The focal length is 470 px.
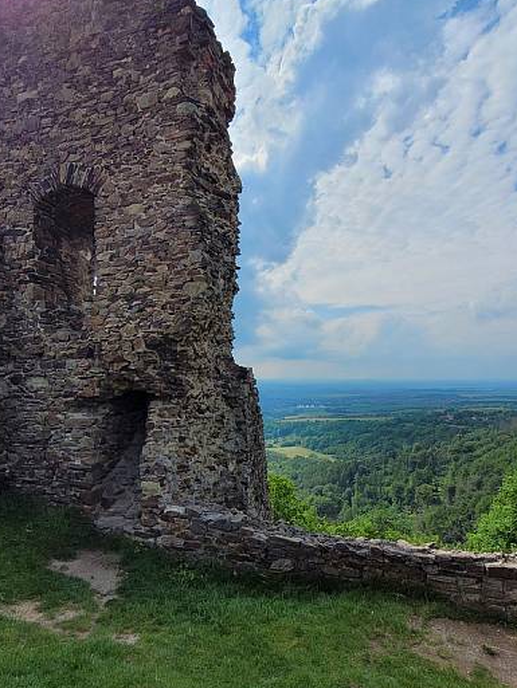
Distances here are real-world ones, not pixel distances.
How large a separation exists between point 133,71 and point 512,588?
11568 mm

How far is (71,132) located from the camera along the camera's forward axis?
10.6 meters

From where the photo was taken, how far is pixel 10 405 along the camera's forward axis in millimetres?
10233

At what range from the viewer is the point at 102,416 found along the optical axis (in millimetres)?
10040

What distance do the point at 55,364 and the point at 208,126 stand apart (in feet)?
20.4

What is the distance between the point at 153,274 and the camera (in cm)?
960

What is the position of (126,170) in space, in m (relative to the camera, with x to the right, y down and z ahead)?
(-2.88, -3.72, 9.99)

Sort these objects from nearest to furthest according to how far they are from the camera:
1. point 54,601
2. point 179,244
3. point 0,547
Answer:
point 54,601 → point 0,547 → point 179,244

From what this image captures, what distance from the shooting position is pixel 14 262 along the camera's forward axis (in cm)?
1070

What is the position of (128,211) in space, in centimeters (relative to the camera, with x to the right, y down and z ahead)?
(-283, -284, 991)

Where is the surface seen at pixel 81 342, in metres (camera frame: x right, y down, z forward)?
(-3.99, -0.03, 10.16)

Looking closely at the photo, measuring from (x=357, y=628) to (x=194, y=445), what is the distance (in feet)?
15.1

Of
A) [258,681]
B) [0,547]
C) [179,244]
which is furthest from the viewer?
[179,244]

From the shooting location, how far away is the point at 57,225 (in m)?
11.4

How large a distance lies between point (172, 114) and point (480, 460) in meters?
64.3

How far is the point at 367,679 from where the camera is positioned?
4.95m

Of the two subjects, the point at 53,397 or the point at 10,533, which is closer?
the point at 10,533

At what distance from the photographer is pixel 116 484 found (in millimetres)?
10017

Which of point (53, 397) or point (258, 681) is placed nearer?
point (258, 681)

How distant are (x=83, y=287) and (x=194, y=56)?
6051 mm

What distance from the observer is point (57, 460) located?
32.3 ft

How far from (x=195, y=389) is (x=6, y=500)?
4701mm

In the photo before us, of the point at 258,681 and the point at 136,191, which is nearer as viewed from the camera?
the point at 258,681
